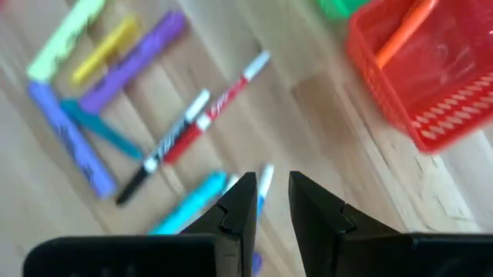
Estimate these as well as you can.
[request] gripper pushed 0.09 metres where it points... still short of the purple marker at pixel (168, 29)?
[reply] yes
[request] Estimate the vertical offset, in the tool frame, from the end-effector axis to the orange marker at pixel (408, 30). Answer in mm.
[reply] 69 millimetres up
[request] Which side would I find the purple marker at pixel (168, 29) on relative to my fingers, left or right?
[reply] left
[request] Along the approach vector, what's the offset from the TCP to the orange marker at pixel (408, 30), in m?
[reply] about 0.132 metres
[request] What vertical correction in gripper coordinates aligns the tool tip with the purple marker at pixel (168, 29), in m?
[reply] 0.069 metres up
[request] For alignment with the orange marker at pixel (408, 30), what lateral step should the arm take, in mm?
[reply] 122 millimetres to the right
